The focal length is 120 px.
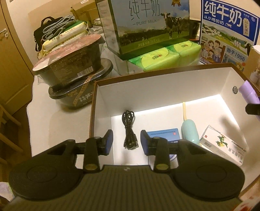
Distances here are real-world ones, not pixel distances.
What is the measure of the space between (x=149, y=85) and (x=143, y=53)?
12.6cm

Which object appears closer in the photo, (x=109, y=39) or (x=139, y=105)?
(x=139, y=105)

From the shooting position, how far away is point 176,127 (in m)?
0.261

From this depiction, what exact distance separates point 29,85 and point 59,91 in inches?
54.24

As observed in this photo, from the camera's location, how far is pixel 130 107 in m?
0.286

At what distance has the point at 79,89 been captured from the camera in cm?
30.1

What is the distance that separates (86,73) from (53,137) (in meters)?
0.203

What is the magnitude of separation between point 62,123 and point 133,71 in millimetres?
251

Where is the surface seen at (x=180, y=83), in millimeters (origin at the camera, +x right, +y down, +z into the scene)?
(119, -43, 246)

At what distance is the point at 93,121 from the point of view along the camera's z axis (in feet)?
0.567

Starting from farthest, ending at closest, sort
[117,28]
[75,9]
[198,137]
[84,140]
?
1. [75,9]
2. [84,140]
3. [117,28]
4. [198,137]

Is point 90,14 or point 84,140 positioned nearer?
point 84,140

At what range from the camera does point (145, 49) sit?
309mm

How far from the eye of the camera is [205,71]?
224mm

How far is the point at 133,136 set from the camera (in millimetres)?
246

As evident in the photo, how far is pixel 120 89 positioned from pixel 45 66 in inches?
7.29

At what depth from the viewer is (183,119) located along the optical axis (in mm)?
270

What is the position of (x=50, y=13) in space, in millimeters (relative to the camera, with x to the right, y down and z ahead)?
(-769, -908, 787)

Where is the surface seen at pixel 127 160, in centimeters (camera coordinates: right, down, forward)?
(0.1, 11.9, 23.1)

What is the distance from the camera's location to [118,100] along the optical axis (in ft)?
0.864

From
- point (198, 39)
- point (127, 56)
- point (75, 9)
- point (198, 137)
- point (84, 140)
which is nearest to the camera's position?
point (198, 137)

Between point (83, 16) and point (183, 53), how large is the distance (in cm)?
102.1

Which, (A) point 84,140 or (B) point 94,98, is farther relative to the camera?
(A) point 84,140
